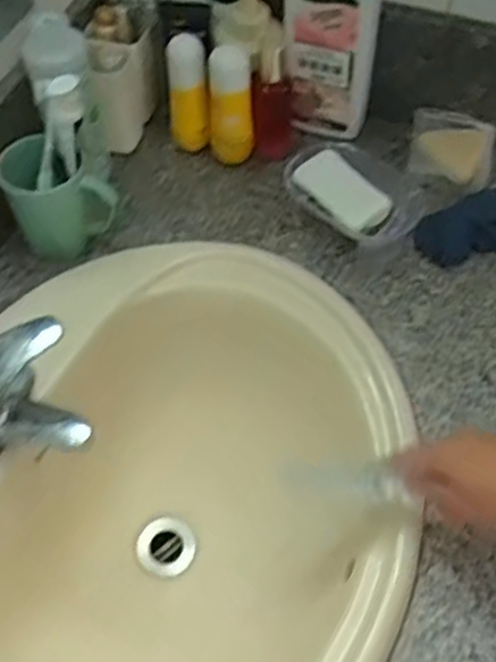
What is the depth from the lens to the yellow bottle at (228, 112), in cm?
85.9
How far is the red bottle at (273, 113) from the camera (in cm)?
88.9
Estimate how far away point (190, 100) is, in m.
0.86
